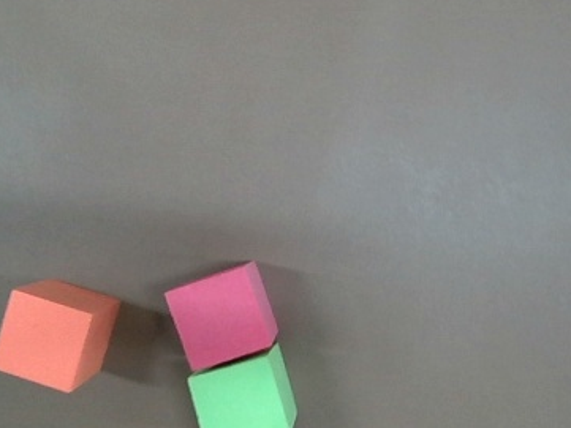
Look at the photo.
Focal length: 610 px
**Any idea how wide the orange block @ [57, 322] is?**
about 3.0 inches

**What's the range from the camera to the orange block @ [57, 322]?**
about 16.7 inches

